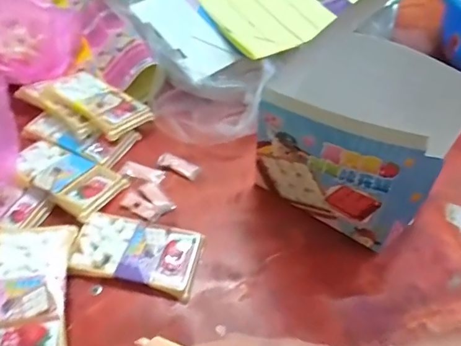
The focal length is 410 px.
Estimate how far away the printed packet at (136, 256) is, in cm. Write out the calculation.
Edges: (74, 241), (194, 270)
True span: about 13.0 cm
Span in the image = sqrt((194 - 74)^2 + (270 - 241)^2) = 123 px
Depth = focal length * true span / span in the image = 410 * 13.0 / 123 = 43.3 cm
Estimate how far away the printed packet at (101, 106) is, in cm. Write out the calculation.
Edges: (50, 86), (153, 119)
True span: about 14.5 cm
Span in the image = sqrt((153 - 50)^2 + (119 - 86)^2) = 108 px
Depth = focal length * true span / span in the image = 410 * 14.5 / 108 = 55.0 cm
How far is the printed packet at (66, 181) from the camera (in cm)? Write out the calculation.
Edges: (18, 155), (113, 197)
True span: about 12.3 cm
Span in the image = sqrt((113 - 18)^2 + (197 - 155)^2) = 104 px
Depth = focal length * true span / span in the image = 410 * 12.3 / 104 = 48.5 cm
